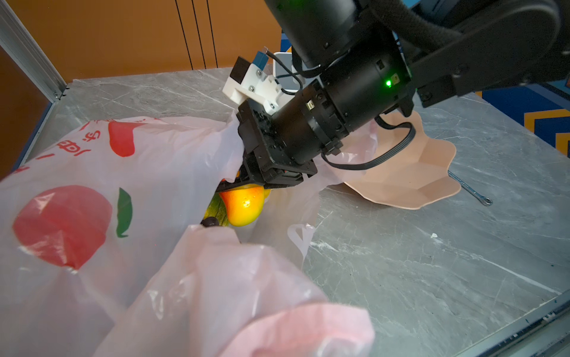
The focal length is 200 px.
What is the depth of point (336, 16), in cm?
11.7
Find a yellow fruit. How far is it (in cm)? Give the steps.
Position in the image: (244, 201)
Endpoints: (226, 210), (263, 203)
Apparent size = sqrt((263 - 226)**2 + (210 - 203)**2) = 38 px
Physical size ~ 4.0 cm
Distance = focal length * physical size / apparent size = 200 * 4.0 / 38 = 21.1 cm
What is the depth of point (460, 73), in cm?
11.3
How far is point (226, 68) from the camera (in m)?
0.588
